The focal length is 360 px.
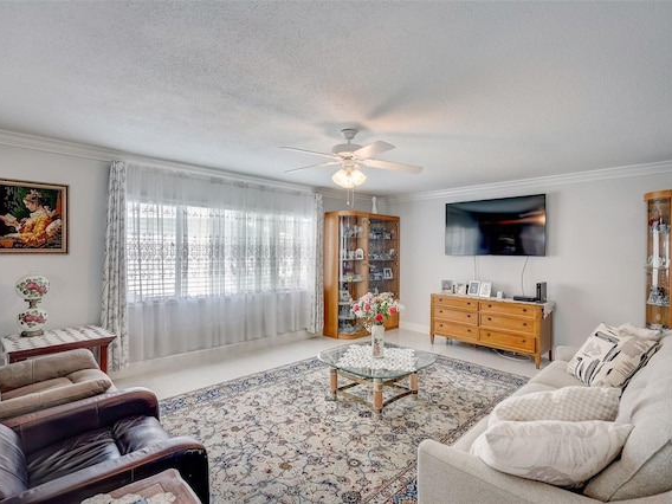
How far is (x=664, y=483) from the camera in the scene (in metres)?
1.00

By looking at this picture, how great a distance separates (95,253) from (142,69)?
2.50 metres

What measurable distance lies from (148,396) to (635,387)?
265 cm

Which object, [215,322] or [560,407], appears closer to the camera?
[560,407]

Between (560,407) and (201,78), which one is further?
(201,78)

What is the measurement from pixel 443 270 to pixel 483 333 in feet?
4.62

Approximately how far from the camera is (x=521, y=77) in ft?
6.70

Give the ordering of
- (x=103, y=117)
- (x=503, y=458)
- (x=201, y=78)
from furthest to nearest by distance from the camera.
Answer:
(x=103, y=117) → (x=201, y=78) → (x=503, y=458)

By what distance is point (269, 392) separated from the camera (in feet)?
11.7

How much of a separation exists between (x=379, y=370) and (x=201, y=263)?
8.77ft

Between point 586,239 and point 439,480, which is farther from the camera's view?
point 586,239

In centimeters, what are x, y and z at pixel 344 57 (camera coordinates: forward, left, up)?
(190, -5, 102)

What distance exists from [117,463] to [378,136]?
2777 mm

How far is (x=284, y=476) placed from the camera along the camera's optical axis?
2277 mm

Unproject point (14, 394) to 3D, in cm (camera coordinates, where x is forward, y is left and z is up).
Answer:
(245, 207, -92)

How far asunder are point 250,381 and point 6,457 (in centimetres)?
242

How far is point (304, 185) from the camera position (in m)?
5.59

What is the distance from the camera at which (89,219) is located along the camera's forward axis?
386 centimetres

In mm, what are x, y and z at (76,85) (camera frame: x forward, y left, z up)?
(2341, 1612, 1036)

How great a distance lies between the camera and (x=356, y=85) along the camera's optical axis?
7.23 ft

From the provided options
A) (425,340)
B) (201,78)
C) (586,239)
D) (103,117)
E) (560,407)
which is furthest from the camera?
(425,340)

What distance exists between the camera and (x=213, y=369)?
14.0 feet

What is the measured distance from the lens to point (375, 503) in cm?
202
